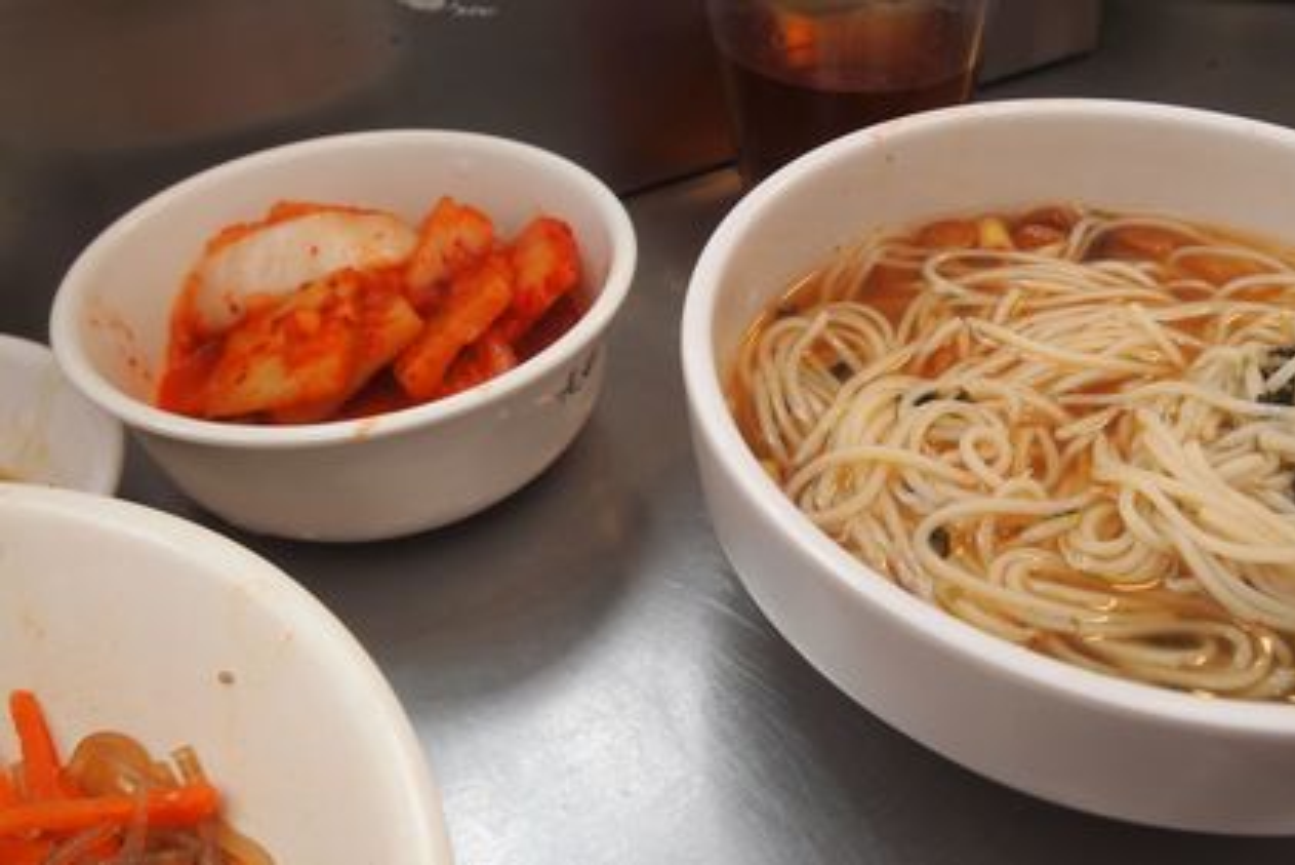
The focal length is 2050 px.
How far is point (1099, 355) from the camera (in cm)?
42.4
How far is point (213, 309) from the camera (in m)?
0.452
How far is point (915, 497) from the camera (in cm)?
39.5
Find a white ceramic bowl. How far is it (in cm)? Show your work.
Pixel: (361, 450)
Opposite edges: (66, 364), (613, 315)
Span in the image = sqrt((613 - 66)^2 + (364 - 315)^2) = 549 px
Real span ≈ 11.4 cm
Distance from the camera = focal length * real span / span in the image = 2050 * 11.4 / 549 = 42.6 cm
